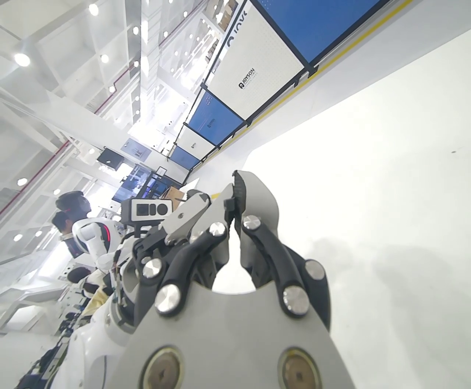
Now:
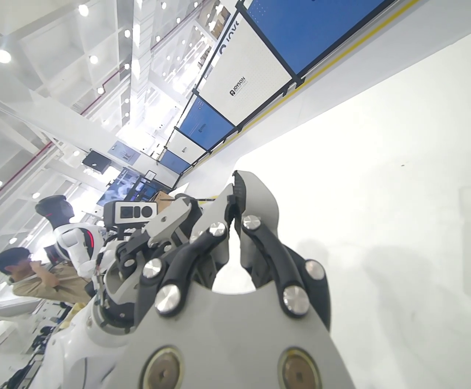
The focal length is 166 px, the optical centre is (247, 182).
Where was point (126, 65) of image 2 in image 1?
[136, 63]
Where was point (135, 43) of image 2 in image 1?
[144, 40]
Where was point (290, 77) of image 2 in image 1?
[302, 66]
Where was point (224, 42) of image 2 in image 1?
[232, 34]
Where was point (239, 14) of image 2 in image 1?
[248, 2]
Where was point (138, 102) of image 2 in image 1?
[148, 100]
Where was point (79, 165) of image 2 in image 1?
[95, 163]
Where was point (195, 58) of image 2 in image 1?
[203, 52]
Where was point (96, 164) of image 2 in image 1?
[110, 161]
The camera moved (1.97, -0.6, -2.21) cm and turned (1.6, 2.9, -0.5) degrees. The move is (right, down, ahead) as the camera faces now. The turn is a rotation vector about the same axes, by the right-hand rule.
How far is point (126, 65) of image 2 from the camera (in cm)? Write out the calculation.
Match in image 1: (136, 63)
Lens distortion: small
With the camera's turn undone = (136, 63) rotated by (-1.6, -2.9, 0.5) degrees = (127, 65)
Disparity in x = 127 - 126 = 1 px, too small to triangulate
Depth by eye ≈ 430.8 cm
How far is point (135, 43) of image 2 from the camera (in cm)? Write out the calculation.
Match in image 1: (144, 40)
Lens distortion: small
With the camera's turn undone = (144, 40) rotated by (-1.6, -2.9, 0.5) degrees = (136, 42)
Disparity in x = 136 - 135 = 1 px, too small to triangulate
Depth by eye ≈ 394.1 cm
